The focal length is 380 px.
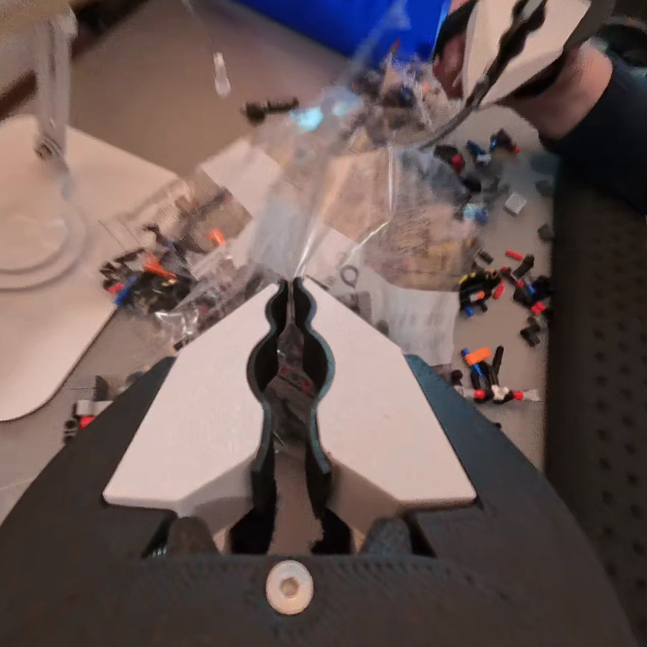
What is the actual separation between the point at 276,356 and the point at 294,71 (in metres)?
0.434

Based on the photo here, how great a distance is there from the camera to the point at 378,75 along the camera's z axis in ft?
1.428

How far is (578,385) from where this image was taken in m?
0.308

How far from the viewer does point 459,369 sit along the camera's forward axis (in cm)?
30.3

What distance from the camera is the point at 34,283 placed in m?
0.242

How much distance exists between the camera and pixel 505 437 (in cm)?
7.7

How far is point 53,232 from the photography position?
0.259m

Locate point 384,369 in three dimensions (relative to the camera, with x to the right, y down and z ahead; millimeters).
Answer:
(14, 11, 92)

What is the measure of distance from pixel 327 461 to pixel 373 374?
2.7cm

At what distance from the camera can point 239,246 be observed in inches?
6.99

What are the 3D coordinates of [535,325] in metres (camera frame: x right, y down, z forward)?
(0.181, 0.002, 0.346)

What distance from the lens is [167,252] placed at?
0.271 meters

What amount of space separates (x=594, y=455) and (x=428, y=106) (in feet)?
1.190

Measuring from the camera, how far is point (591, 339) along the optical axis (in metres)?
0.329

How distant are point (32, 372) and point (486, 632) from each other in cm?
26.9

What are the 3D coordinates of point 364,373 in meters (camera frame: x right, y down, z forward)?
(0.009, 0.012, 0.091)
